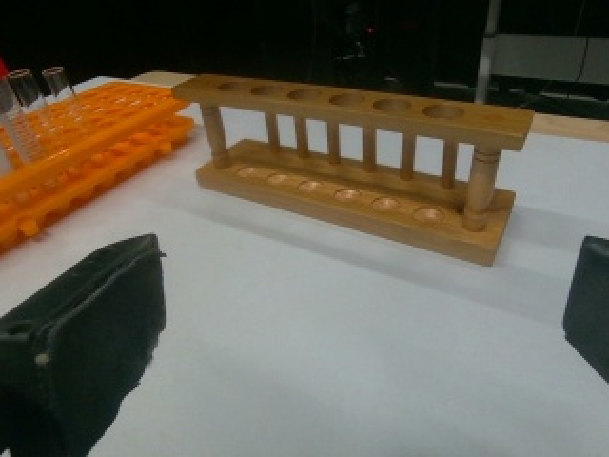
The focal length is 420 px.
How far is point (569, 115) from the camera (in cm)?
178.3
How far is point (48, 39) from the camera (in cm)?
116.0
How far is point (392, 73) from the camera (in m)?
2.13
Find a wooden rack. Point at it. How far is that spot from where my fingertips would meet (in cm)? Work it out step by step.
Where the fingertips would meet: pixel (353, 252), depth ≈ 11.2 cm
Wooden rack: pixel (438, 214), depth ≈ 27.4 cm
Forward = object depth - fingertip depth = 27.4 - 11.2 = 16.2 cm
Right of the fingertips ≈ 6.9 cm
Down from the fingertips ≈ -1.5 cm
Total distance = √(forward² + right² + down²) = √(16.2² + 6.9² + (-1.5)²) = 17.7 cm
